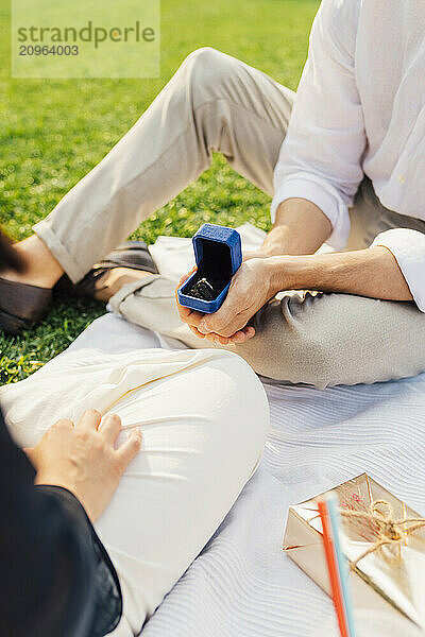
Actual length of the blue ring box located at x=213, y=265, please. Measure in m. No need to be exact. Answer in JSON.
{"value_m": 0.10}
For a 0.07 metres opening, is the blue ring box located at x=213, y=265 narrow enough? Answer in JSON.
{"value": true}
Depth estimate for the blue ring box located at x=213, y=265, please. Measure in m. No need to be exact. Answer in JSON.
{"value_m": 1.18}
